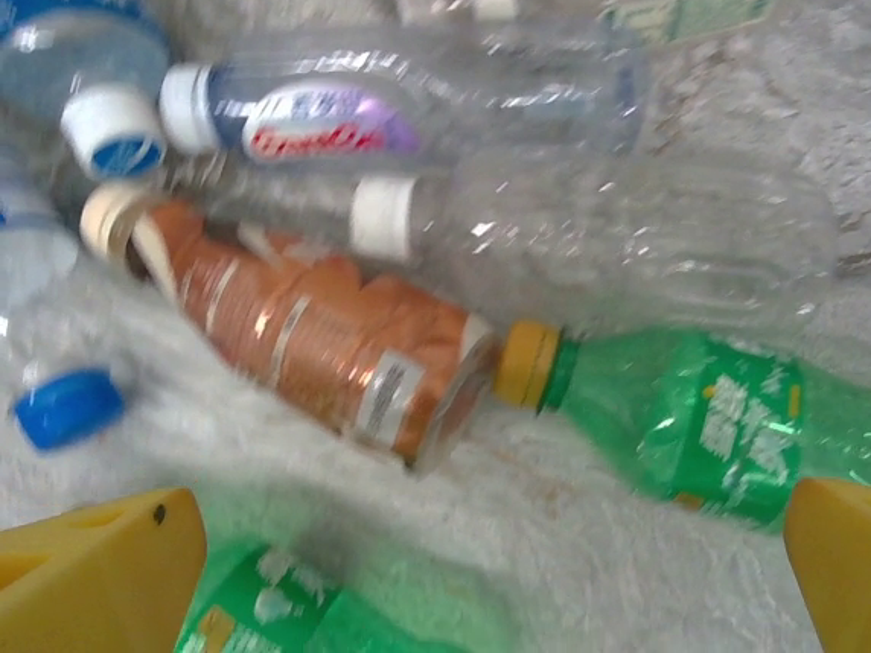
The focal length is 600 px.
- With 1 in more along my pointing direction, would I still be short of the brown bottle at (320,341)?
A: Yes
B: No
- A
- Find the left/right offset of the brown bottle at (320,341) relative to the tips of the gripper.
A: 2 in right
B: 2 in left
- B
